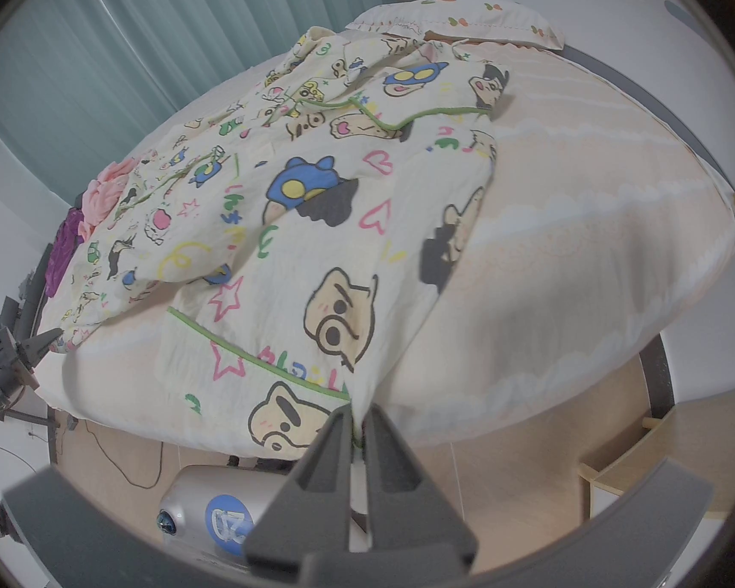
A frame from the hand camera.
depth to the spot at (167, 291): 0.112 m
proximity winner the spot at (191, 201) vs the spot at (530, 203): the spot at (530, 203)
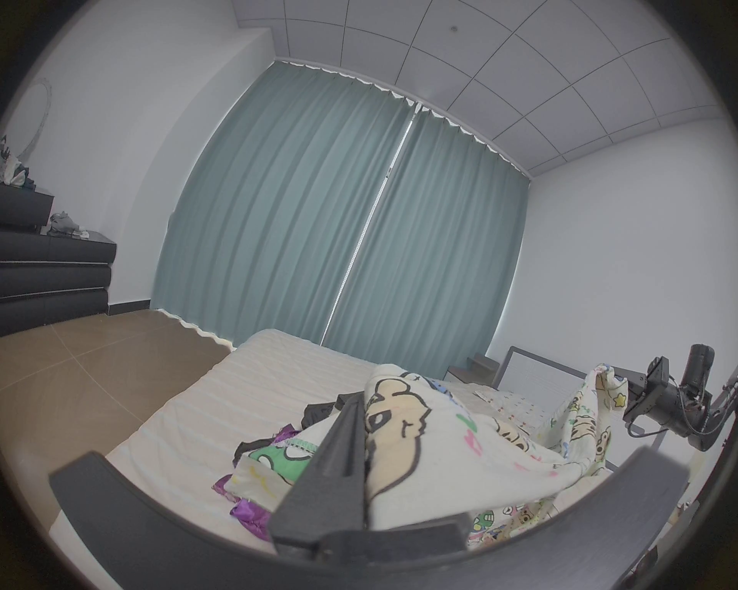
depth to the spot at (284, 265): 1.477 m
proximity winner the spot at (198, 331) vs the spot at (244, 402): the spot at (244, 402)
